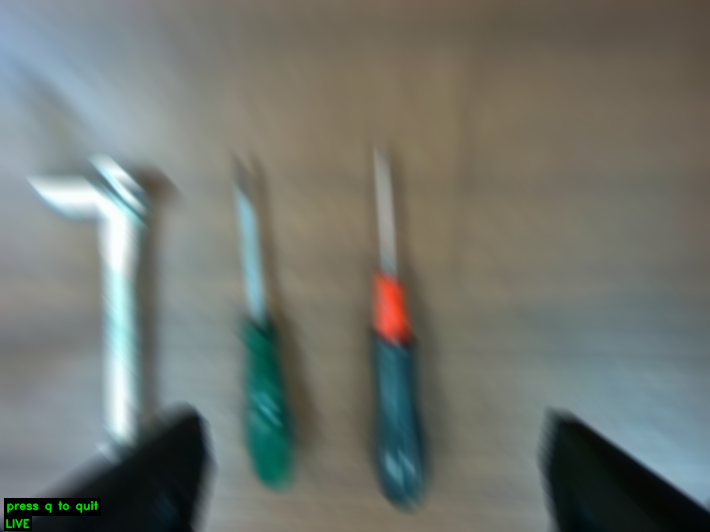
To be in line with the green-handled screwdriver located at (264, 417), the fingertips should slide 1.8 inches left.
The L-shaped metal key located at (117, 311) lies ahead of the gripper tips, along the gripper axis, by 4.4 inches.
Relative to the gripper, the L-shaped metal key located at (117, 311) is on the left.
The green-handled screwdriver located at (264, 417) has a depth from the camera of 8.1 inches.
